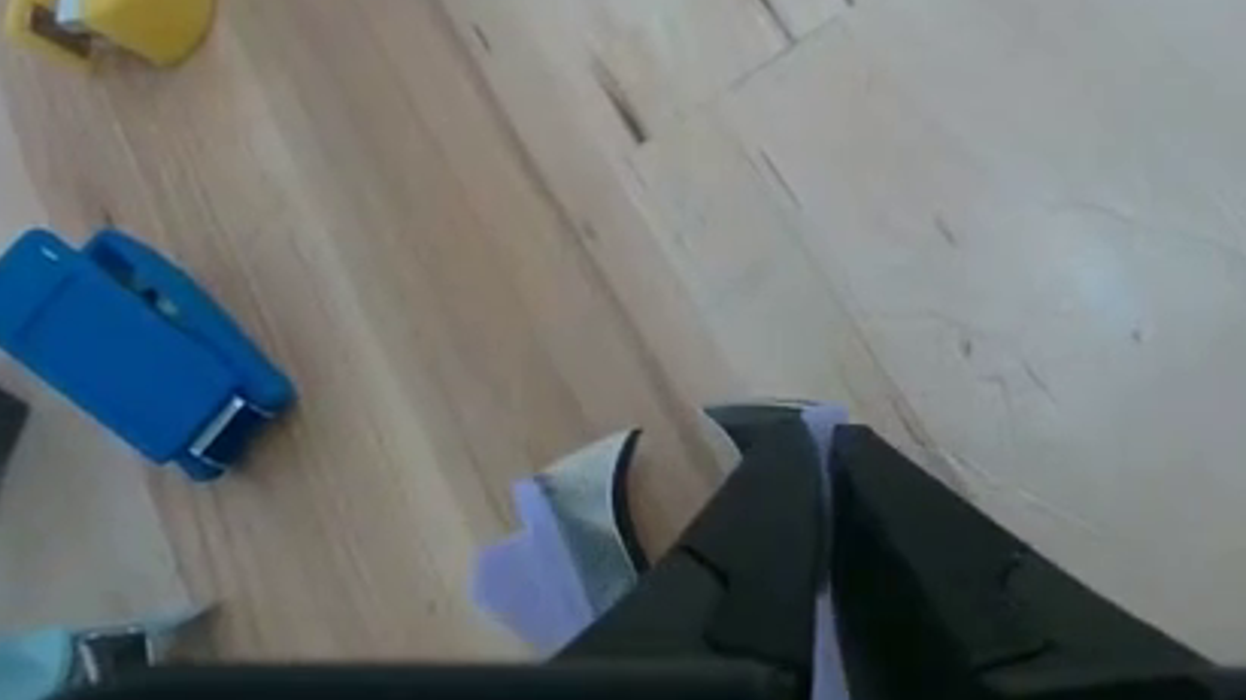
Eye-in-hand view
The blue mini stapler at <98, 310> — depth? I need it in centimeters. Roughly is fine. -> I'd estimate 13 centimeters.
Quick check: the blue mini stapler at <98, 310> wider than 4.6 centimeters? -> No
